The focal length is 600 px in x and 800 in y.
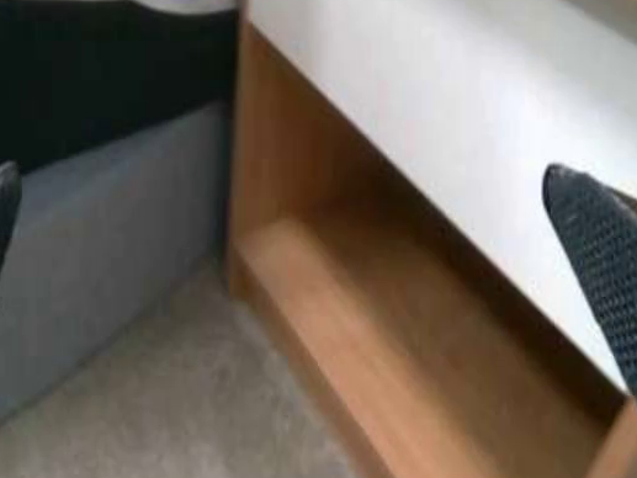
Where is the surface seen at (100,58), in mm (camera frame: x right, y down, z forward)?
(-188, -116, 492)

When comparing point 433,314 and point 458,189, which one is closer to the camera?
point 458,189

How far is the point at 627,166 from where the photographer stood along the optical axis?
0.33m

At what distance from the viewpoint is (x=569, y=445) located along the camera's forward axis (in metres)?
0.61

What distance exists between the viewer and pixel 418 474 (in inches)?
22.10

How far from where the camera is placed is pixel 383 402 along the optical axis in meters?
0.60

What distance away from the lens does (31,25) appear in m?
0.43

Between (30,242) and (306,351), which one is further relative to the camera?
(306,351)

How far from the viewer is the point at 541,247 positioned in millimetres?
379

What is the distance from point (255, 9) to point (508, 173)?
25.8 centimetres

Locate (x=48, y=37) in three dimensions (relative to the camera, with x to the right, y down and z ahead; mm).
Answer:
(-215, -120, 449)

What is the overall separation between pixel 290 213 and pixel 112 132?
0.24 m

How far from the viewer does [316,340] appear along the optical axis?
62.4 centimetres

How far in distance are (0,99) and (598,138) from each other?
1.354 ft

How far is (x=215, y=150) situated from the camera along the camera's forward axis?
2.108 ft

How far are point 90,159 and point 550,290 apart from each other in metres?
0.38

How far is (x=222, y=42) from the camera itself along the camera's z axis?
1.885 feet

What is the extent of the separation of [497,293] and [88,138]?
45.8cm

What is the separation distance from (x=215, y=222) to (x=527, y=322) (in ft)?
1.16

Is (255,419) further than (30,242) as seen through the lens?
Yes

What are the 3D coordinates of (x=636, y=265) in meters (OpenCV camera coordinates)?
(0.049, 0.003, 0.103)
